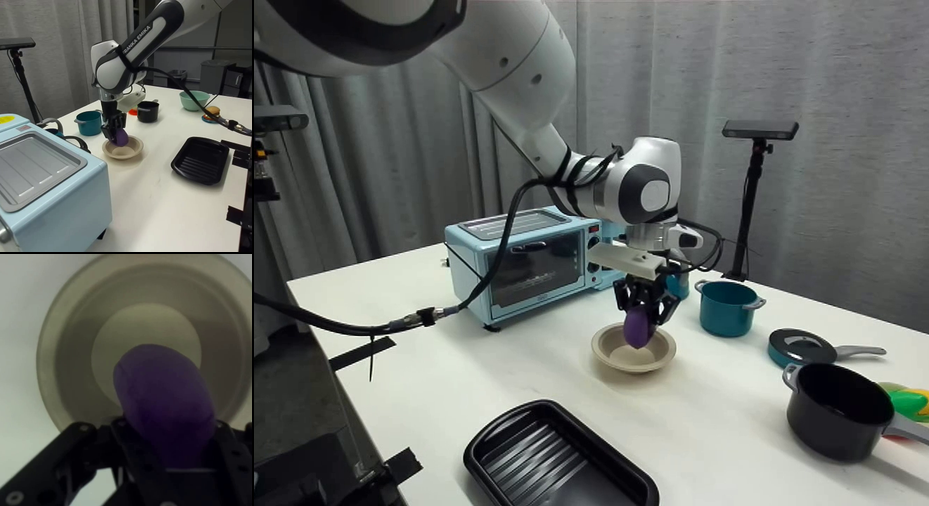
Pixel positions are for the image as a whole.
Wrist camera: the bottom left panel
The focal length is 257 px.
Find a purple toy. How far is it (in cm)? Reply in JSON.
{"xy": [161, 383], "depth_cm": 13.0}
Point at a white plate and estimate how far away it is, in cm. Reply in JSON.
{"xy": [48, 359], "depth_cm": 17.5}
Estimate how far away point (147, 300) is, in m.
0.191
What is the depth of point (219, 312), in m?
0.177
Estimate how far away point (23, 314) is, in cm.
20.1
